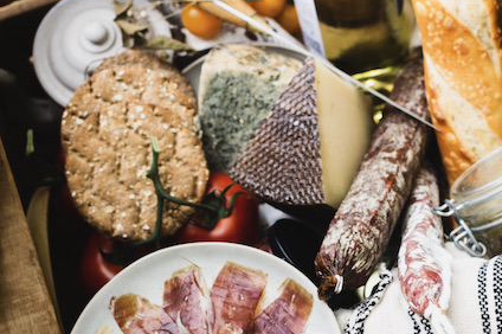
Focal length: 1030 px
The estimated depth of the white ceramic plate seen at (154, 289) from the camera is 66.6 centimetres.
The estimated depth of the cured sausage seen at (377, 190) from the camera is 67.9 centimetres.
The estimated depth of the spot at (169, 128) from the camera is 72.4 centimetres.
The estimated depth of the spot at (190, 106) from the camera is 73.4 centimetres.
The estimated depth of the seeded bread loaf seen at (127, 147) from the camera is 71.8 centimetres.
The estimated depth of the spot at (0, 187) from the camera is 68.5 centimetres.
